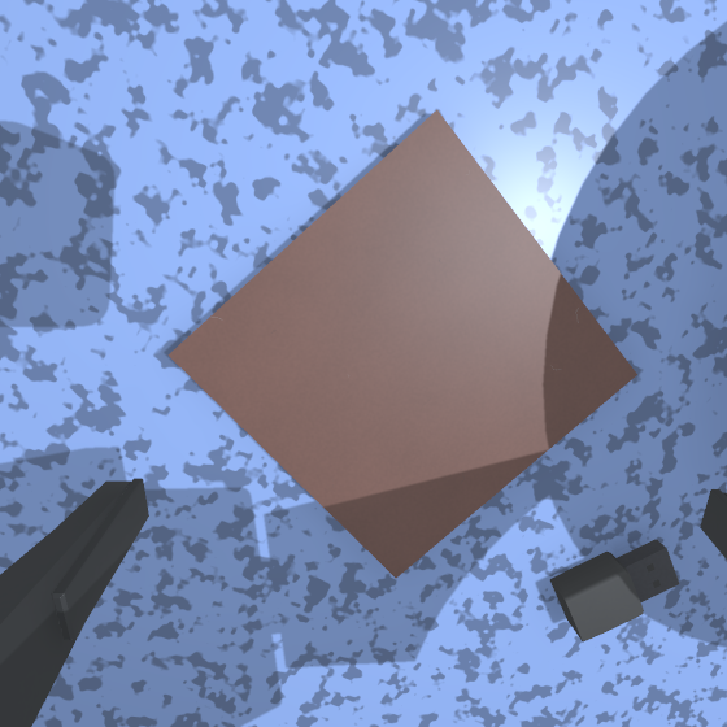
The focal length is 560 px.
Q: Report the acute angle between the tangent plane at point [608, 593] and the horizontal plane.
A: Approx. 0°
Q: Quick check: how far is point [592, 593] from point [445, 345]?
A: Approx. 7 cm
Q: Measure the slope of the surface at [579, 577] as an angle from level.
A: Approx. 90°
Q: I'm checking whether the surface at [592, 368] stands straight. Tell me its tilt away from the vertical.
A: Approx. 90°
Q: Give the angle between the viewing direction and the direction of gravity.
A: Approx. 14°
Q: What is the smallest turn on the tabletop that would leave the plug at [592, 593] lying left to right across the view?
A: Approx. 25°
